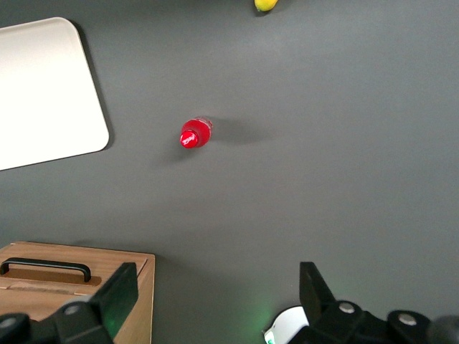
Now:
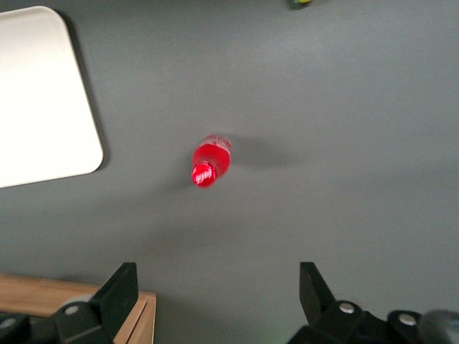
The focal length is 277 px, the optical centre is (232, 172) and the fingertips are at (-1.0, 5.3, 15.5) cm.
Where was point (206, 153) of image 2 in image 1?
[190, 125]
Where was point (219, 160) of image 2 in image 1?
[201, 130]
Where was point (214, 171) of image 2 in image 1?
[196, 137]
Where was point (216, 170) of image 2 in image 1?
[198, 137]
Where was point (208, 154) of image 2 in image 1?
[192, 125]
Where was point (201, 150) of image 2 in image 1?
[187, 123]
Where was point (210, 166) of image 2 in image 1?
[194, 133]
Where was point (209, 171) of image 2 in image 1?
[192, 136]
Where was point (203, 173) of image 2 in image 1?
[188, 138]
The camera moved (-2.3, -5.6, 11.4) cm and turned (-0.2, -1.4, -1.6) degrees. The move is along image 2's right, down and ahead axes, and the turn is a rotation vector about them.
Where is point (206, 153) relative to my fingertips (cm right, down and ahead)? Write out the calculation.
Same point in image 1: (190, 125)
Lens distortion: small
Without the rotation = (190, 125) rotated by (0.2, 1.4, 1.6) degrees = (198, 123)
Disparity in y = 123 - 153 = -30 px
Pixels from centre = 123 - 172 = -49 px
Depth = (focal length * move down - pixels from centre * move ahead) / disparity = (277 * (-5.6) - (-49) * 11.4) / (-30) = (-1551.2 - (-558.6)) / (-30) = -992.6 / (-30) = 33.1 cm
Right of the camera = (x - centre x) * depth / focal length = (206 - 232) * 33.1 / 277 = -3.1 cm
Down from the camera = (y - centre y) * depth / focal length = (153 - 172) * 33.1 / 277 = -2.3 cm
From the fingertips = (right, down, depth) - fingertips = (-3.1, -2.3, 33.1) - (-1.0, 5.3, 15.5) = (-2.1, -7.6, 17.6) cm
Would closing now pinch that exact spot? no
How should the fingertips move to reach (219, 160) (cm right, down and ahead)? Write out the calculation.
Same point in image 1: (201, 130)
Lens distortion: small
Without the rotation = (201, 130) rotated by (0.2, 1.4, 1.6) degrees = (209, 128)
Disparity in y = 128 - 160 = -32 px
Pixels from centre = 128 - 172 = -44 px
Depth = (focal length * move down - pixels from centre * move ahead) / disparity = (277 * (-5.6) - (-44) * 11.4) / (-32) = (-1551.2 - (-501.6)) / (-32) = -1049.6 / (-32) = 32.8 cm
Right of the camera = (x - centre x) * depth / focal length = (219 - 232) * 32.8 / 277 = -1.5 cm
Down from the camera = (y - centre y) * depth / focal length = (160 - 172) * 32.8 / 277 = -1.4 cm
From the fingertips = (right, down, depth) - fingertips = (-1.5, -1.4, 32.8) - (-1.0, 5.3, 15.5) = (-0.5, -6.7, 17.3) cm
Would closing now pinch that exact spot? no
